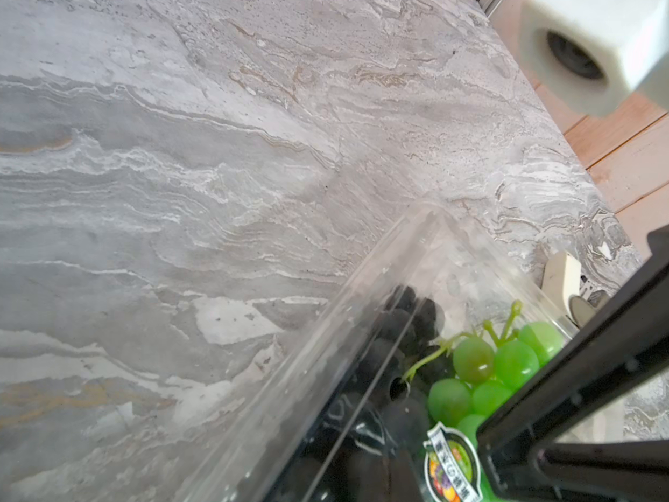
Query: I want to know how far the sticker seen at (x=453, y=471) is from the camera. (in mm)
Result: 104 mm
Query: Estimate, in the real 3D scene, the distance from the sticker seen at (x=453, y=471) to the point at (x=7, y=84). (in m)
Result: 0.22 m
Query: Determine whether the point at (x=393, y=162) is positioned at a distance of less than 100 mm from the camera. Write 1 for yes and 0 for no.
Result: 0
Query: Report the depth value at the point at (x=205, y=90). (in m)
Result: 0.21 m
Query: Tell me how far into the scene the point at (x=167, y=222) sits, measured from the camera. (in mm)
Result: 173 mm
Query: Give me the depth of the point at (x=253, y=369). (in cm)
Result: 16 cm
